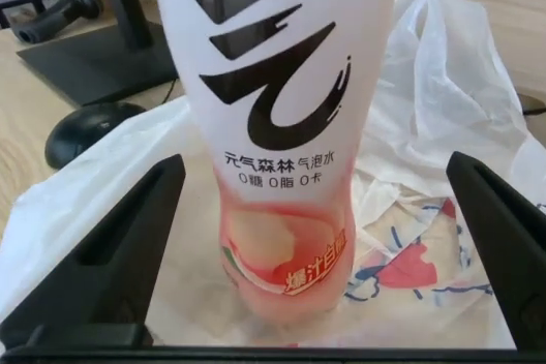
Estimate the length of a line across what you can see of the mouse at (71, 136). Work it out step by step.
Actual span: about 7.3 cm
Edge pixels: (44, 155), (121, 102)
Span in pixels = sqrt((121 - 44)^2 + (155 - 102)^2) = 93 px
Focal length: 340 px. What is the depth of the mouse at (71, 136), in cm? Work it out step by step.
Depth = focal length * actual span / span in pixels = 340 * 7.3 / 93 = 26.7 cm
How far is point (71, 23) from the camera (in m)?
0.516
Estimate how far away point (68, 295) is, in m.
0.067
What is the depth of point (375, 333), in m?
0.159
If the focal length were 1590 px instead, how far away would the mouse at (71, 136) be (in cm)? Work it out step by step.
Depth = focal length * actual span / span in pixels = 1590 * 7.3 / 93 = 124.8 cm
